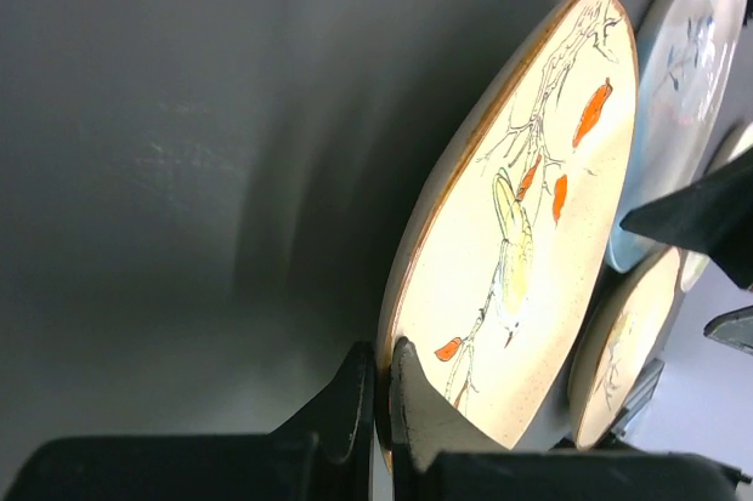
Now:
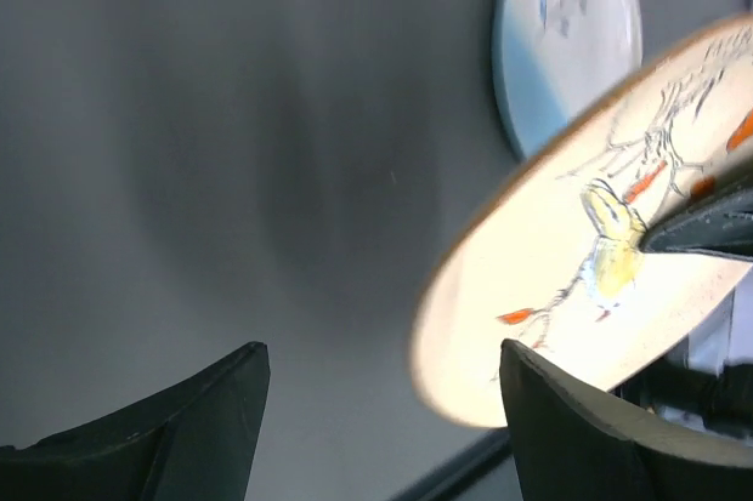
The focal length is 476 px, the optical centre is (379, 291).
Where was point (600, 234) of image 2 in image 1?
moved
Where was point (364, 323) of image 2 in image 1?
hidden
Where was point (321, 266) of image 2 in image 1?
hidden
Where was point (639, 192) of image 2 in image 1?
moved
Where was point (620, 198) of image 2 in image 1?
moved
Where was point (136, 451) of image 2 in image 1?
on the gripper
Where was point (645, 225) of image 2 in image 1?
moved
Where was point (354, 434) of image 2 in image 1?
out of view
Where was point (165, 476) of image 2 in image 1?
on the gripper
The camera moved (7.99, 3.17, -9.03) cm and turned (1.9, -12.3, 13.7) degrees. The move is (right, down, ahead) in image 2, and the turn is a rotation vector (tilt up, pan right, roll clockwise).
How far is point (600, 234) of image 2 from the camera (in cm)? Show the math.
Same point in image 1: it moved, so can't triangulate
Depth ~ 20.4 cm
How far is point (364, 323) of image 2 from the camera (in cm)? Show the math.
Same point in image 1: hidden, so can't triangulate
Depth ~ 30.0 cm
